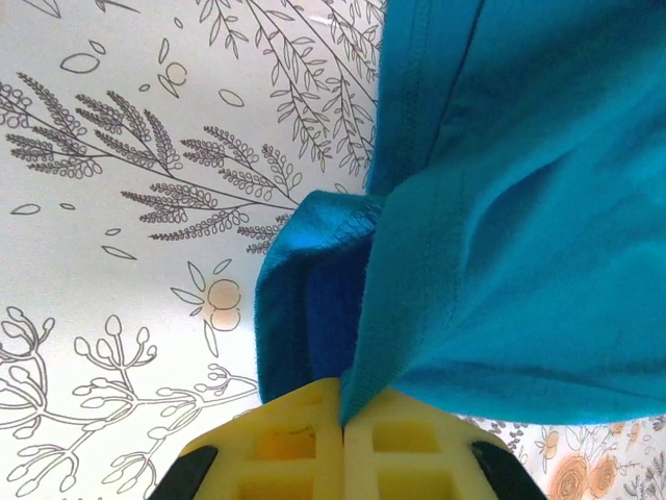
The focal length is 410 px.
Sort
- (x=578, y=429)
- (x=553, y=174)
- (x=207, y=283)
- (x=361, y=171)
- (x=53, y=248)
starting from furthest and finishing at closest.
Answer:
1. (x=578, y=429)
2. (x=553, y=174)
3. (x=361, y=171)
4. (x=207, y=283)
5. (x=53, y=248)

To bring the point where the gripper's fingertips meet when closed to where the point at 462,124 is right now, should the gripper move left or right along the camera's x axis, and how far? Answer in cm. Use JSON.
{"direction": "right", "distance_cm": 4.9}

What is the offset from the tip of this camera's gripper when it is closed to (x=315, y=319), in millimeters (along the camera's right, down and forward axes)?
(-9, -11, 44)

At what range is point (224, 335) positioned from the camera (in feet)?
0.434

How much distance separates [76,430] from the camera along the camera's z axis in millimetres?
115

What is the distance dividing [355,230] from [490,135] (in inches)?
2.98

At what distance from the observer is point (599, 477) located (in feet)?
0.873

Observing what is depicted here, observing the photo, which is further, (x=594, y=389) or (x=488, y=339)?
(x=594, y=389)

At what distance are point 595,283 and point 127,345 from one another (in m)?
0.226

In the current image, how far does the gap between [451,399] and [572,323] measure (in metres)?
0.089

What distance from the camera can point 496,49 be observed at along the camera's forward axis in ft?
0.544

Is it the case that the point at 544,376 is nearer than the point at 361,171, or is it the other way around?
the point at 361,171

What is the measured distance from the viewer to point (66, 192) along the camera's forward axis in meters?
0.107

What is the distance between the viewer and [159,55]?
0.113 metres

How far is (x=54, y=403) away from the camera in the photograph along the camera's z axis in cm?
11.2

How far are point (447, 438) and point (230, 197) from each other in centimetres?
9.4

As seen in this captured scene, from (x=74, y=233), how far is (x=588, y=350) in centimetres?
25.3

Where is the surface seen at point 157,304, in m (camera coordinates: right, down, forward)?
(-0.054, 0.016, 0.121)

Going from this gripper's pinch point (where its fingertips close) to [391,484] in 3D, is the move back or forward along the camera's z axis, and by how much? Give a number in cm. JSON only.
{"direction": "back", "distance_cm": 3.5}

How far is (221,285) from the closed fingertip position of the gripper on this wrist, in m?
0.058

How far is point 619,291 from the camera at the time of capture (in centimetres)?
23.1

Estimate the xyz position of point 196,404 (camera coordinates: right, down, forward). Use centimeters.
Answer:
(-4.6, 5.0, 13.1)

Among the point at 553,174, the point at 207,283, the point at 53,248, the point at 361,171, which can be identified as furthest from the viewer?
the point at 553,174

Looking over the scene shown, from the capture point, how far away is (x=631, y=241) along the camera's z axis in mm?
224

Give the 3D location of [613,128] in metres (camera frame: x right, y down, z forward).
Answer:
(0.140, -0.062, 0.203)

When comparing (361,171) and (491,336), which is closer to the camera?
(361,171)

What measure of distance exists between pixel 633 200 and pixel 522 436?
14.4 cm
